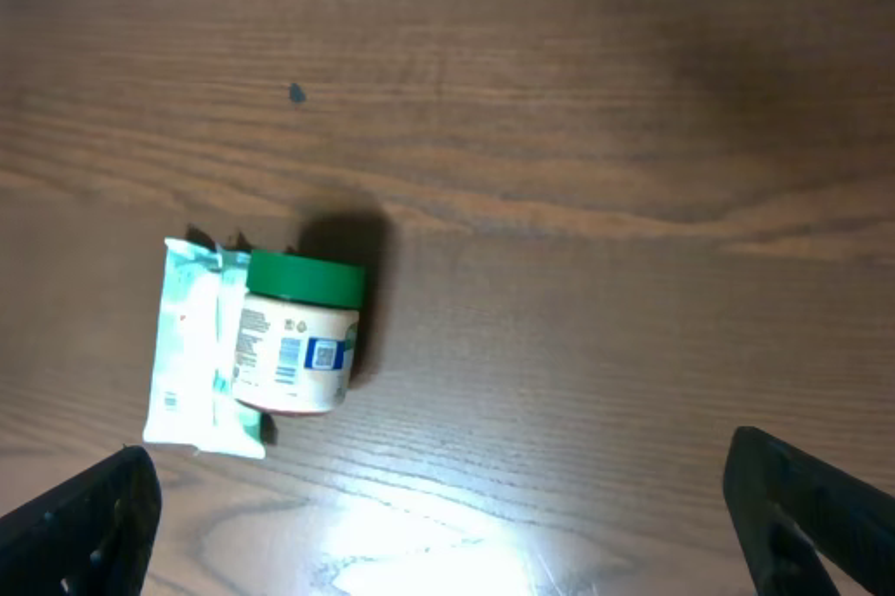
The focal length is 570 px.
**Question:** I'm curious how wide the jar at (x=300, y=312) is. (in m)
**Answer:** 0.061 m

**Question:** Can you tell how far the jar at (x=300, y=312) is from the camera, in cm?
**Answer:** 29.2 cm

